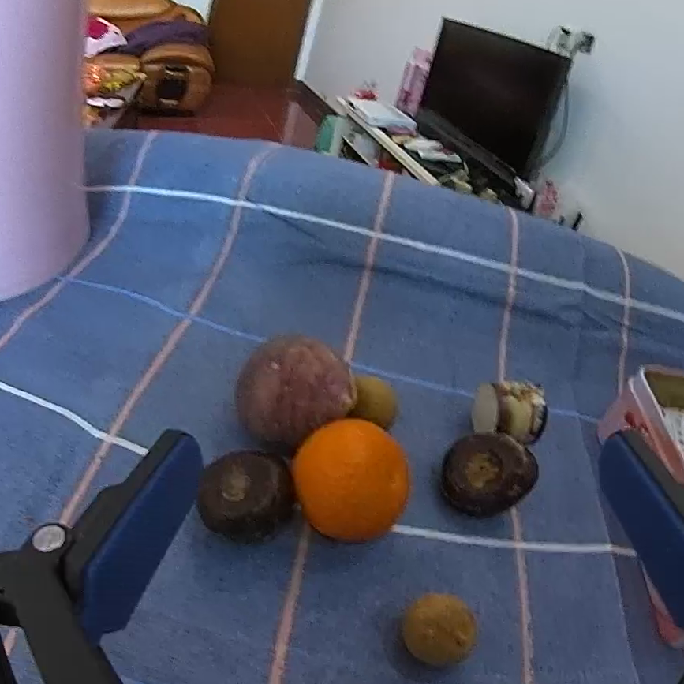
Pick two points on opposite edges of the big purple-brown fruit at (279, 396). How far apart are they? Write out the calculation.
Physical size: about 5.1 cm
Edges: (239, 423), (341, 356)
Size in pixels = sqrt((341 - 239)^2 + (423 - 356)^2) = 122 px
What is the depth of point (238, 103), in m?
3.33
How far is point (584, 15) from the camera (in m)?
1.39
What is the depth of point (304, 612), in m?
0.14
